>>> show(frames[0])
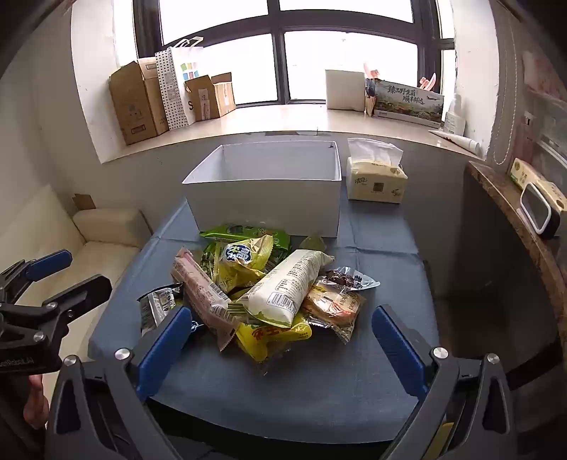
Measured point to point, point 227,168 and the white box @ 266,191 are 257mm apart.
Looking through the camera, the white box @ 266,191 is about 353mm away.
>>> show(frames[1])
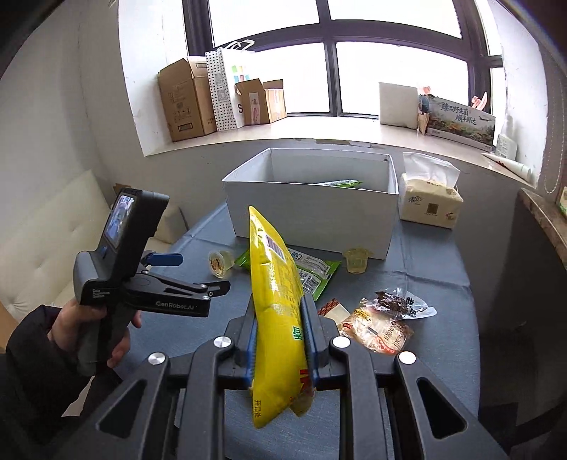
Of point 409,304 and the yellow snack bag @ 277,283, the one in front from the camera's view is the yellow snack bag @ 277,283.
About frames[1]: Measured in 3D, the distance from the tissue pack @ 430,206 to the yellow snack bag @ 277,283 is 412mm.
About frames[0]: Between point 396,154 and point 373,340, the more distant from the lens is point 396,154.
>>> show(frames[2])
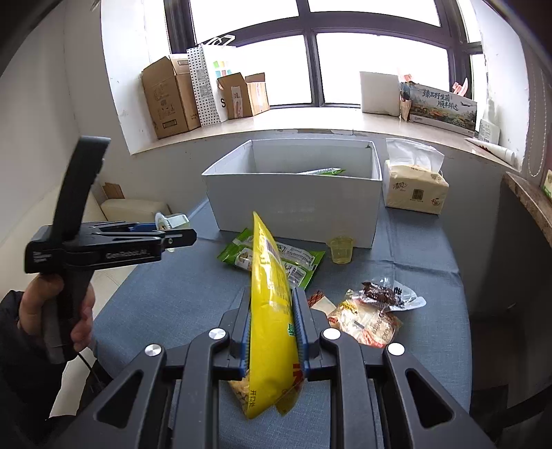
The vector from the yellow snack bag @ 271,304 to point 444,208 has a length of 602mm.
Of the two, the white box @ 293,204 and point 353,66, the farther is point 353,66.
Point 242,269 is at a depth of 325mm.
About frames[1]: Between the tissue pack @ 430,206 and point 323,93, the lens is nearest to the tissue pack @ 430,206.
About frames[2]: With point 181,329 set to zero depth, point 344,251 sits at 41mm.
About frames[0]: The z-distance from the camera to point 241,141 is 561mm.
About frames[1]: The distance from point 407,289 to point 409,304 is 36mm.
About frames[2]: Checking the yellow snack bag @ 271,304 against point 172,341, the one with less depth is the yellow snack bag @ 271,304.
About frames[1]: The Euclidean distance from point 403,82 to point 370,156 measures 723mm.
